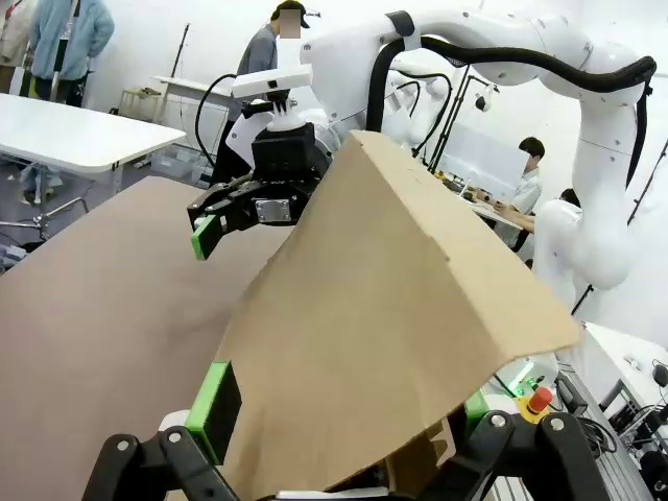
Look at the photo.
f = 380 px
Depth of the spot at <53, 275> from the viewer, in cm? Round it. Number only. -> 37
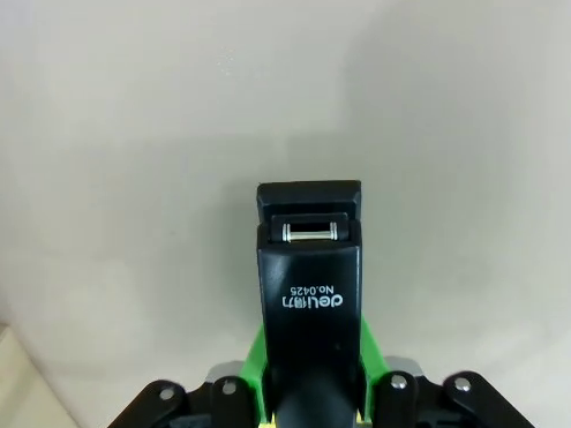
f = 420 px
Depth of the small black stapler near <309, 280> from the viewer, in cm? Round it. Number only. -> 11
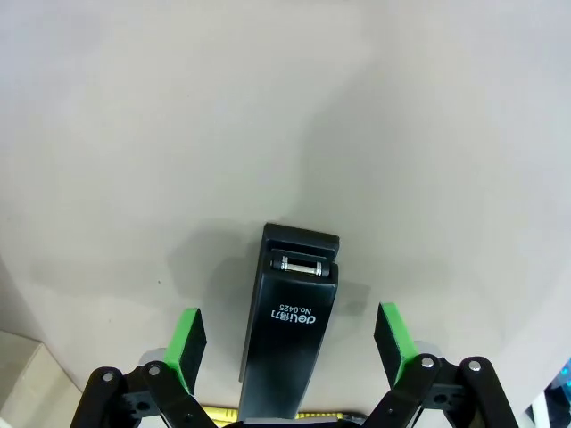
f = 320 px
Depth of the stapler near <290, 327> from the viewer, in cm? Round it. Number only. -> 12
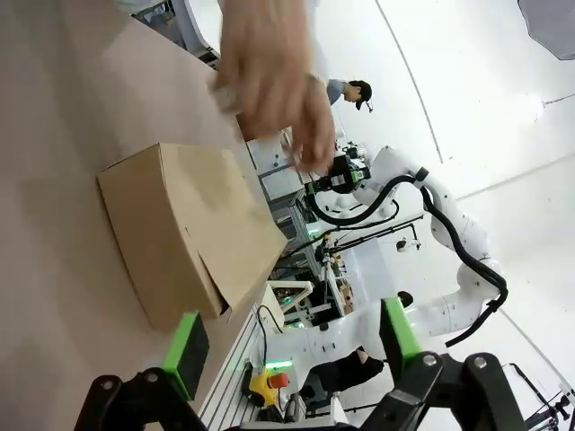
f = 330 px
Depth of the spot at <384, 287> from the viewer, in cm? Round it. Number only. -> 247
